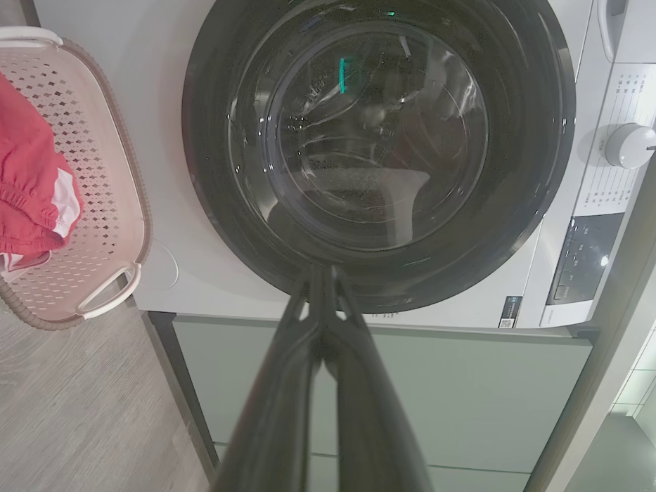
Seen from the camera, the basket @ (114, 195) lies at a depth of 0.515 meters.
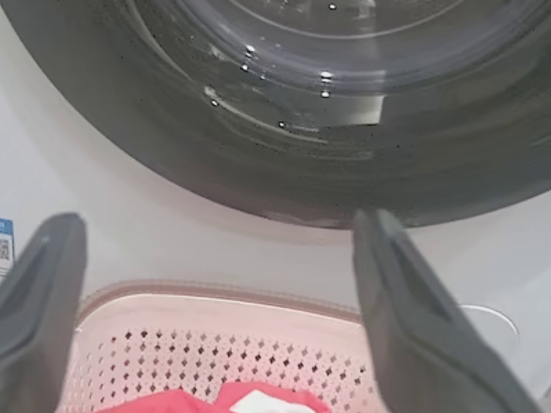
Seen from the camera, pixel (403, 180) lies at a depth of 0.494 meters.
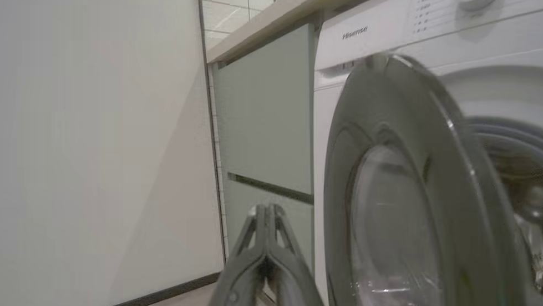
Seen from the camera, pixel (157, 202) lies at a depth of 1.038 meters.
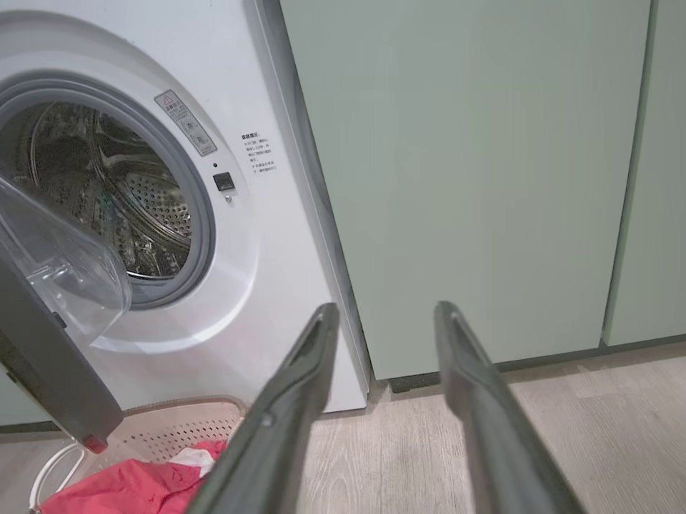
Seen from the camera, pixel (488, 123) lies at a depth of 0.436 meters.
